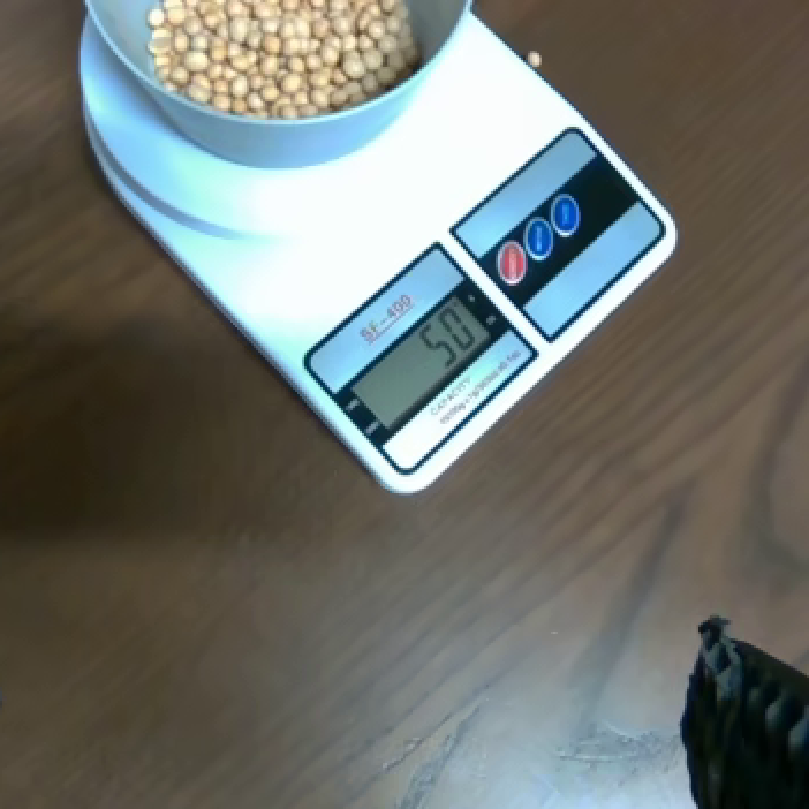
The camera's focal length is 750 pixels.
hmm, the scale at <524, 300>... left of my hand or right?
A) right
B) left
A
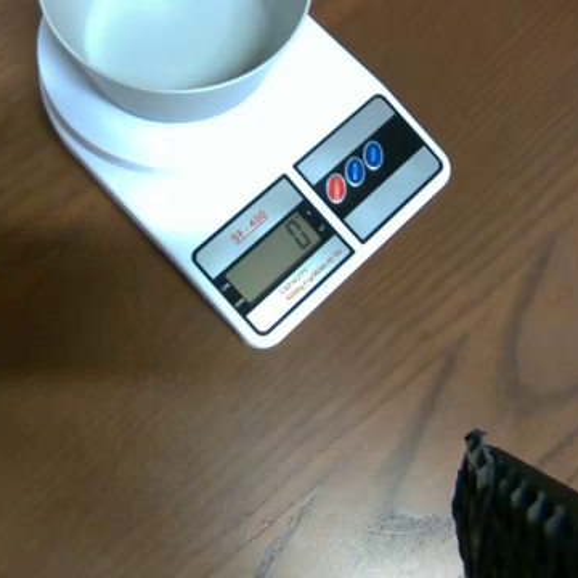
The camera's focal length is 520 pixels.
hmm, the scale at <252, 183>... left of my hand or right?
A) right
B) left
A
